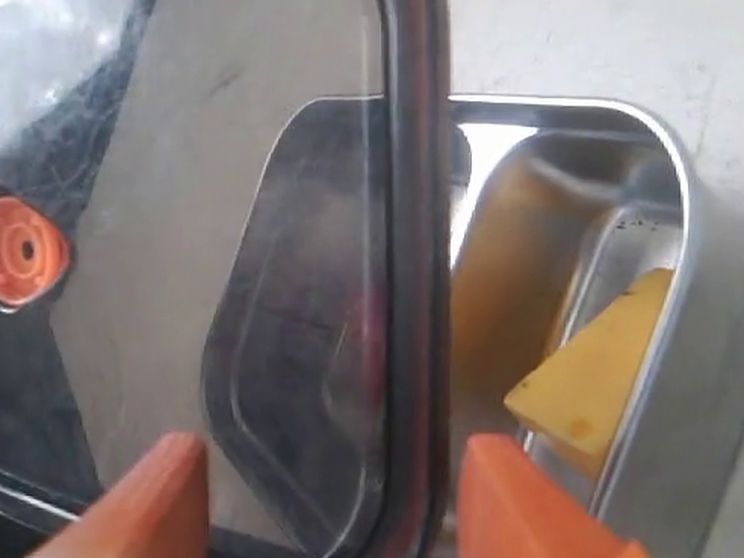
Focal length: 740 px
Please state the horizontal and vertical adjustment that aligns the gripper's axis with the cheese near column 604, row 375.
7.4 cm right, 2.3 cm down
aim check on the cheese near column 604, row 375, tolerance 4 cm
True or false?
false
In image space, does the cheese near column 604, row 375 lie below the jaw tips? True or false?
false
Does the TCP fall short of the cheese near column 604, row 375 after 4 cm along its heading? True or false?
true
